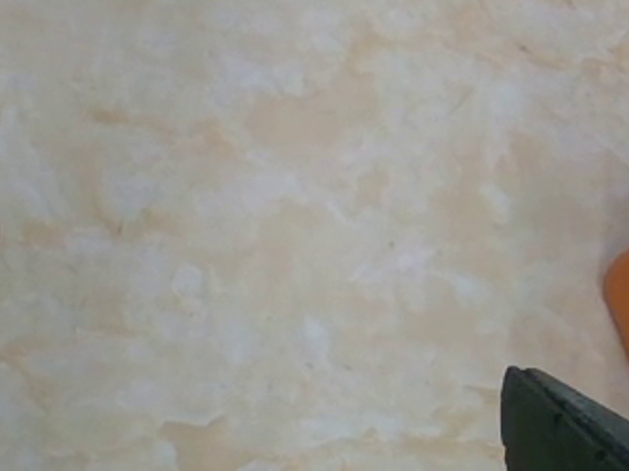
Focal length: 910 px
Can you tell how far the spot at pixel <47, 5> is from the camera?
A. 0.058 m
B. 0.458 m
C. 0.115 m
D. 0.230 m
B.
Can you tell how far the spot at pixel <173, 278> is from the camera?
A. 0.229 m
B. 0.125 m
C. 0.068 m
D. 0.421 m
D.
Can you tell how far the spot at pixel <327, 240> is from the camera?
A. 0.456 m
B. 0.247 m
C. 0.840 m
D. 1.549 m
A.
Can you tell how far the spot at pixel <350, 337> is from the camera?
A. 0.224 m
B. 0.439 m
B.
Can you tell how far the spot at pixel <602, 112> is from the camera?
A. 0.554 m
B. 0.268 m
A.
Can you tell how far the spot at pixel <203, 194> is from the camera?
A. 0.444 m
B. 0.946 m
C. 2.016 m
A.
